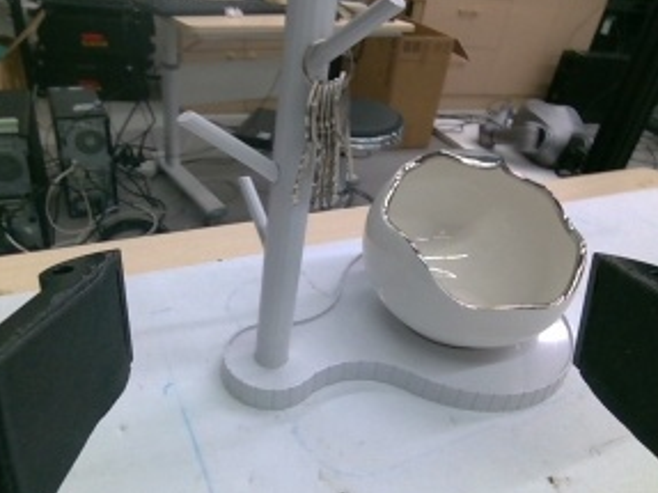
**From the camera's point of view, which is nearer: the post at (292,189) or the bowl at (473,253)? Tell me briefly.**
The post is nearer the lens.

**From the camera's point of view, which is nearer: pixel (170,28) or pixel (102,63)? Tell me briefly.**
Pixel (170,28) is nearer the lens.

**From the camera's point of view, which is nearer: pixel (241,253) or pixel (14,85)? Tell me briefly.**
Pixel (241,253) is nearer the lens.

**From the camera's point of view, which is nearer: pixel (264,90) or pixel (90,147)? Tell me briefly.**
Pixel (90,147) is nearer the lens.

**What depth would a depth sensor at the camera report for pixel (65,74)? Tell me briefly.**
I'd say 2.4 meters.

**How far from the post at (292,189) is the bowl at (473,253)? Tell me briefly.**
The distance is about 0.2 meters.

**how far is pixel (264,90) from pixel (90,147) in real life
Tell me briefly.**
0.8 meters

